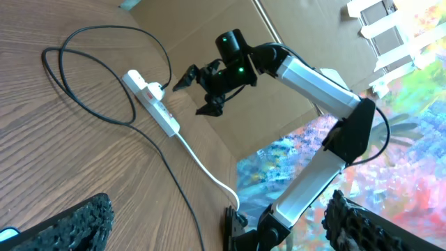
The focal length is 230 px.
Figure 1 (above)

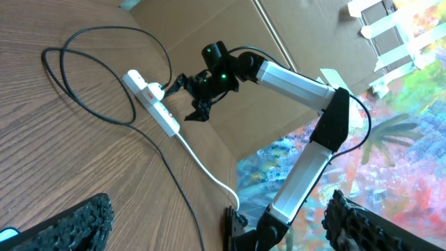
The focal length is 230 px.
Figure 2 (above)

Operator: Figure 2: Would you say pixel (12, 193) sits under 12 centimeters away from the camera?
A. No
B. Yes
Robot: A
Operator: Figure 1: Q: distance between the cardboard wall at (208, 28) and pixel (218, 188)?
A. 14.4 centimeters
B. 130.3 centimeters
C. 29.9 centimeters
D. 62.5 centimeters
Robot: D
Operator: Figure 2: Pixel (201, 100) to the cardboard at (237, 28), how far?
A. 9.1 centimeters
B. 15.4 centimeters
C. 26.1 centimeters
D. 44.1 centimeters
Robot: D
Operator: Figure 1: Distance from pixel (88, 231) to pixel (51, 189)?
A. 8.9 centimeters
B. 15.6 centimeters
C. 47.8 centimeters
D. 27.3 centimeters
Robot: D
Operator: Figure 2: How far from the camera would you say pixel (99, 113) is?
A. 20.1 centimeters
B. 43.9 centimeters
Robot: B
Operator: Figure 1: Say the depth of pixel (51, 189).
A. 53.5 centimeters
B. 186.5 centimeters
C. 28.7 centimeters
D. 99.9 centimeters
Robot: C
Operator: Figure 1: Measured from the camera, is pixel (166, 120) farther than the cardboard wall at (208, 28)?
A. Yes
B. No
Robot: B
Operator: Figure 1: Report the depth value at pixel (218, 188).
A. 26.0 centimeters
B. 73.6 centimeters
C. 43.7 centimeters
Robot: B
